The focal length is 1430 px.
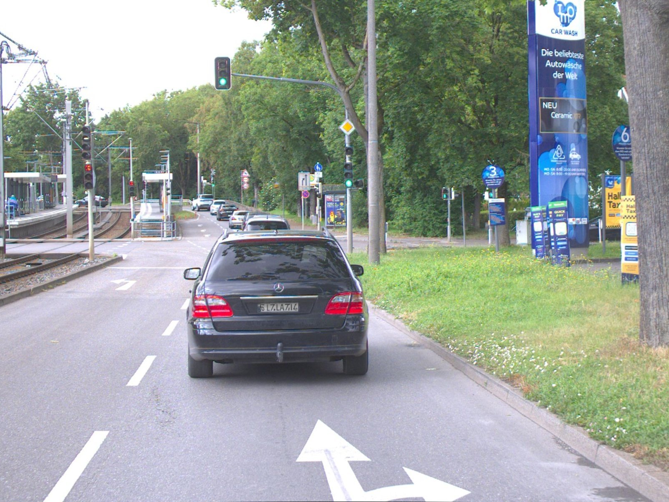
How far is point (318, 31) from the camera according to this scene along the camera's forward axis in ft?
141

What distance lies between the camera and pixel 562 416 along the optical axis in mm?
10543

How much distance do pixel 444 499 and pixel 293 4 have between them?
38.1m

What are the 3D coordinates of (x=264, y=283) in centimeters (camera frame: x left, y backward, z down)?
(63, -1297, 29)

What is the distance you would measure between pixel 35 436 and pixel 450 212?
216 feet

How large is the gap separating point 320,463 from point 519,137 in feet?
125

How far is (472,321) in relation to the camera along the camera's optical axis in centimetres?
1805

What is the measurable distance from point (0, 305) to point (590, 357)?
45.3 ft

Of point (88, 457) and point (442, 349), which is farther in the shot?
point (442, 349)

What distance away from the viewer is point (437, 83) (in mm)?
47638

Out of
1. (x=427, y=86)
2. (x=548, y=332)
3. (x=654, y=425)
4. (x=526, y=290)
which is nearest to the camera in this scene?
(x=654, y=425)

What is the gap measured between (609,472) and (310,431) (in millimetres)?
2711

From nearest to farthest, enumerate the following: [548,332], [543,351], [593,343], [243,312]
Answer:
[243,312], [543,351], [593,343], [548,332]

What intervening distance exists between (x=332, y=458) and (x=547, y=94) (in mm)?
31634

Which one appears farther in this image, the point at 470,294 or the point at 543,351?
the point at 470,294

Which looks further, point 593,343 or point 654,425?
point 593,343

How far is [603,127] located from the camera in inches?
1708

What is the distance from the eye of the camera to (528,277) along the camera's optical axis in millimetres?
23968

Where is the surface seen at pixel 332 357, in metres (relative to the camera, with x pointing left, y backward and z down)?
(0.02, -12.96, 0.95)

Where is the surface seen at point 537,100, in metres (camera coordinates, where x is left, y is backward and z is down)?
(-6.30, -44.47, -4.64)

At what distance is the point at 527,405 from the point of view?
38.6 ft

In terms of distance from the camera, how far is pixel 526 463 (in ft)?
31.0

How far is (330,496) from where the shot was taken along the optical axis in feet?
27.0
